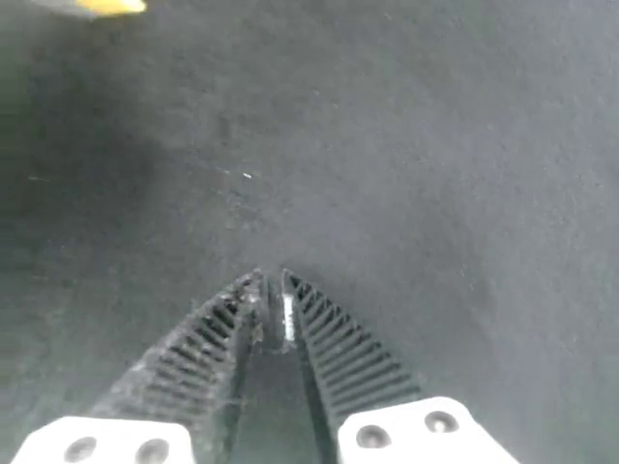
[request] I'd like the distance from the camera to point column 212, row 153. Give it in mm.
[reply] I'd say 136 millimeters.
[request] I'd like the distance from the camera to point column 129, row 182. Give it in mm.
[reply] I'd say 127 millimeters.
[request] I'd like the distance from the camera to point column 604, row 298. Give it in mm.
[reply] I'd say 193 millimeters.
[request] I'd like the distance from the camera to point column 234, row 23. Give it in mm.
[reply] I'd say 141 millimeters.
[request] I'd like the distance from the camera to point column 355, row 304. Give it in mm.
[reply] I'd say 150 millimeters.
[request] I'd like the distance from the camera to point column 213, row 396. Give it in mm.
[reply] I'd say 84 millimeters.
